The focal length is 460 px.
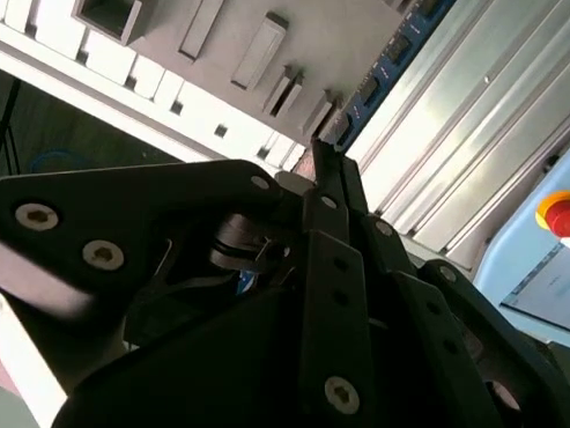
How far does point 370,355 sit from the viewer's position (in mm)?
77

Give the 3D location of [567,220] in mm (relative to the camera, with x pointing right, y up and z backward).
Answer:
(216, -5, -343)

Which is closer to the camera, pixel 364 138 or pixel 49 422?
pixel 49 422

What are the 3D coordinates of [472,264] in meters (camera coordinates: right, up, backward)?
(0.182, -0.049, -0.440)

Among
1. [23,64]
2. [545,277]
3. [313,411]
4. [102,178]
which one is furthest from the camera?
[545,277]

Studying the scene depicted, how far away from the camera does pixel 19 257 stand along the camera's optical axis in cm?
6.9

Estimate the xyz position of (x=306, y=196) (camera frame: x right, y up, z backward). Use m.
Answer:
(0.006, 0.005, -0.126)

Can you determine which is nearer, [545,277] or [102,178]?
[102,178]

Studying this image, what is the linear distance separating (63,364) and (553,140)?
40.1cm

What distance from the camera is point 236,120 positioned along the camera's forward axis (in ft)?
1.226

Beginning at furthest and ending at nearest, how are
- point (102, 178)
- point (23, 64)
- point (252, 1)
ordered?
point (23, 64) → point (252, 1) → point (102, 178)

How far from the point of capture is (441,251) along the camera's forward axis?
17.17 inches

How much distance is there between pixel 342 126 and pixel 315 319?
0.352ft

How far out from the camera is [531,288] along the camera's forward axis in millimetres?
410

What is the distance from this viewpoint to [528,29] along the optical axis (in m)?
0.323

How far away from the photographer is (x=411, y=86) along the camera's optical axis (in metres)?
0.350

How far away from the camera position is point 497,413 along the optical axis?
0.251ft

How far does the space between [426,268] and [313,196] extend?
0.037 m

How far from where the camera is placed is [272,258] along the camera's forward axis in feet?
0.380

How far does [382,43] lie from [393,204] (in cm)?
14.4

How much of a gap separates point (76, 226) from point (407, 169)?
0.345m

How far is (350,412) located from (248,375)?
0.054ft

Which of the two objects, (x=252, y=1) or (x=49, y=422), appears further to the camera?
(x=252, y=1)
